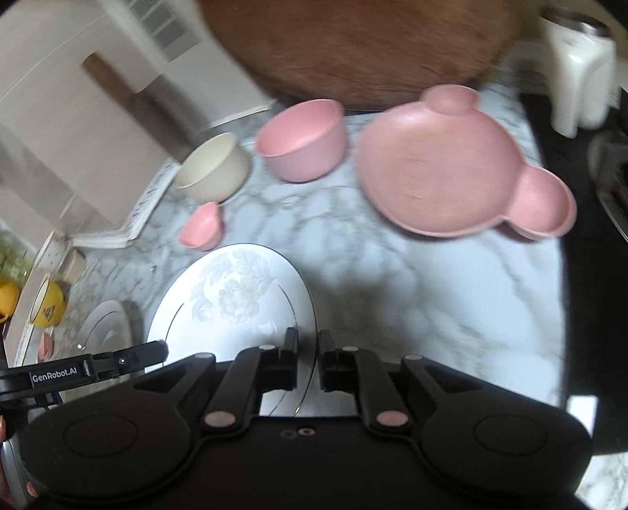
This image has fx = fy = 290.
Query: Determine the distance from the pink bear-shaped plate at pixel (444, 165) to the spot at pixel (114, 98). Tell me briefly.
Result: 0.448 meters or so.
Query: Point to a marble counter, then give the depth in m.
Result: (432, 294), 0.211 meters
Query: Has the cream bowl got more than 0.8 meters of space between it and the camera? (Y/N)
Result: N.
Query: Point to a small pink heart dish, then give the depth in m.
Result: (202, 228), 0.384 meters
